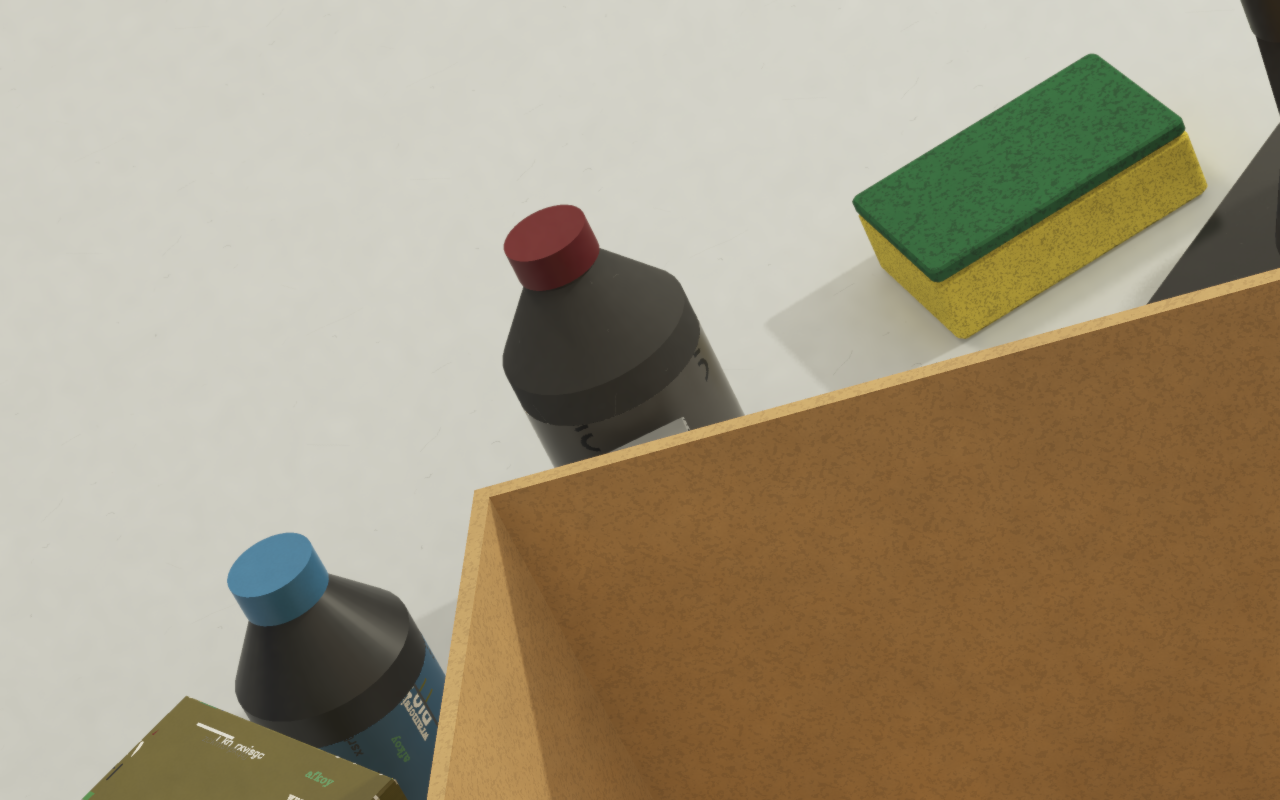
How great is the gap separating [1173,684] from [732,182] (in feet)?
1.680

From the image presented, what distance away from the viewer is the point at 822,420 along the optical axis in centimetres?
108.5

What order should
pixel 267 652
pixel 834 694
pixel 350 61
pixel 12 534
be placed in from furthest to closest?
1. pixel 350 61
2. pixel 12 534
3. pixel 267 652
4. pixel 834 694

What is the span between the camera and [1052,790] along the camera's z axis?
3.819 feet

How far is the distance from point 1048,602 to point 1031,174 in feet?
1.228

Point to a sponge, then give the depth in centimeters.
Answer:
(1030, 194), 145.6 centimeters

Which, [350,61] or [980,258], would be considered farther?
[350,61]

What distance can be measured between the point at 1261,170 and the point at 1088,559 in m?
0.385

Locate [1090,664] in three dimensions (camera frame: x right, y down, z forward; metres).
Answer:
(0.127, 0.075, 1.133)

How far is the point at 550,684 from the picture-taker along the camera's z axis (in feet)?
3.663

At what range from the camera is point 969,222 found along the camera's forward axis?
1458 mm

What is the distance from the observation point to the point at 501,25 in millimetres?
1778

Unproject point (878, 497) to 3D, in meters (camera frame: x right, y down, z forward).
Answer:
(0.066, 0.027, 1.100)

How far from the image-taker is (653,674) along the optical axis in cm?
114.6

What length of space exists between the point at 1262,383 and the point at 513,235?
0.365 meters

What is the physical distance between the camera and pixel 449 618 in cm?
145.4

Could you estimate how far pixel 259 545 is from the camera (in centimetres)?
129.7

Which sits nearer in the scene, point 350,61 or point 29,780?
point 29,780
